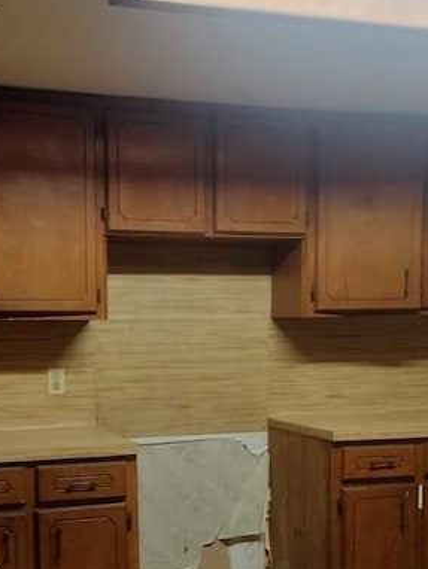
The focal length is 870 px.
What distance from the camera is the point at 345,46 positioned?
2886mm

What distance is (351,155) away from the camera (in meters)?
3.77

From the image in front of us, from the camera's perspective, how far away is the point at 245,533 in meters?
3.82

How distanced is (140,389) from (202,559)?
0.81 m

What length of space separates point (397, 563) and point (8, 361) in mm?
1778

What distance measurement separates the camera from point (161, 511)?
3671 mm

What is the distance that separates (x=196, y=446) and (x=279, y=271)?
0.84 meters

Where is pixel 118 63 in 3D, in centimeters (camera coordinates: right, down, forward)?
(-32, -72, 300)

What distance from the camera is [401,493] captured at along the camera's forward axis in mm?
3472

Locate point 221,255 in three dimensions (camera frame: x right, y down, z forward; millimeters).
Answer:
(30, -119, 3844)

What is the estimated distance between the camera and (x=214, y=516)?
377cm

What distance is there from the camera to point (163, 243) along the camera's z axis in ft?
12.3

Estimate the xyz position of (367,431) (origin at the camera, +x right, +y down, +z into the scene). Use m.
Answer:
(0.61, 0.58, 3.42)

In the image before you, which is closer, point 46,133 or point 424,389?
point 46,133

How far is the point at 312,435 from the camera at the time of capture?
3.54 meters

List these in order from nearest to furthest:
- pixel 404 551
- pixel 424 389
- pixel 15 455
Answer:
1. pixel 15 455
2. pixel 404 551
3. pixel 424 389

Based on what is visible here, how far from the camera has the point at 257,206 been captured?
11.8ft

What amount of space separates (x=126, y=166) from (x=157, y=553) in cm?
162

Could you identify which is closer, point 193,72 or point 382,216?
point 193,72

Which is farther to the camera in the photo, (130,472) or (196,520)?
(196,520)

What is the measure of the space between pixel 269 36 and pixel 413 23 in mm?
422

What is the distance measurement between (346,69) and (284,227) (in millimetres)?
729

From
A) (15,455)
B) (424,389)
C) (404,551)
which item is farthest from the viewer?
(424,389)
